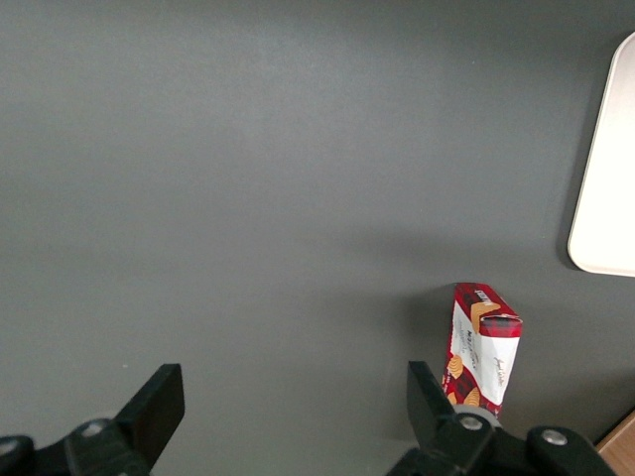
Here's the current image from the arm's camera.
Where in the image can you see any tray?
(611, 178)
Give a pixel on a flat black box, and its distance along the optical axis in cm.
This photo doesn't show any flat black box.
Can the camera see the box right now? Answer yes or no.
yes
